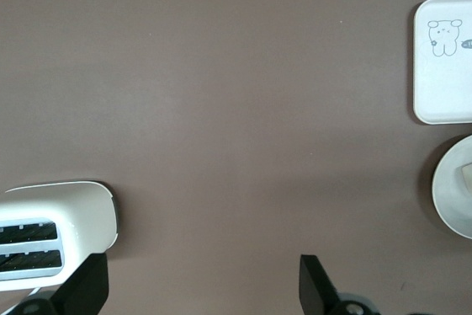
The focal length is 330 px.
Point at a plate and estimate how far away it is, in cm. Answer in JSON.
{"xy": [465, 212], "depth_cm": 61.4}
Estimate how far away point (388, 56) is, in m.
0.594
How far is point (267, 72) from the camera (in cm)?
60.0
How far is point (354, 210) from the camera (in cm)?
62.2
